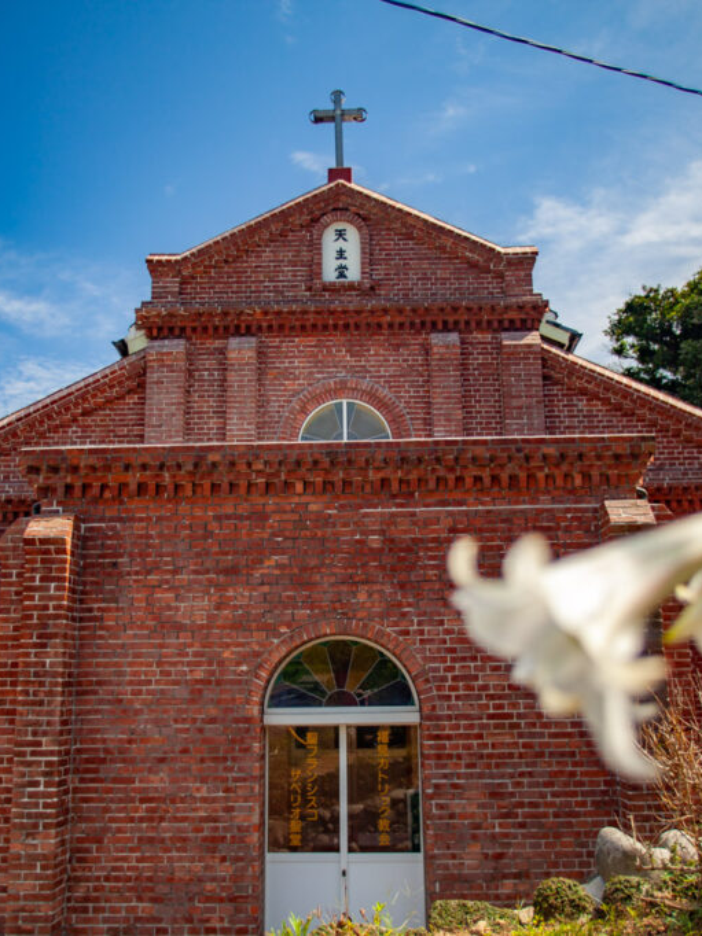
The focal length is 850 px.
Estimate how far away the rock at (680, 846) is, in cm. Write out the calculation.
Edge pixels: (656, 846), (697, 846)
Actual span ≈ 32.9 cm
Span in pixels = 697 - 656 = 41 px
Depth = focal length · actual span / span in pixels = 850 · 32.9 / 41 = 682.1 cm
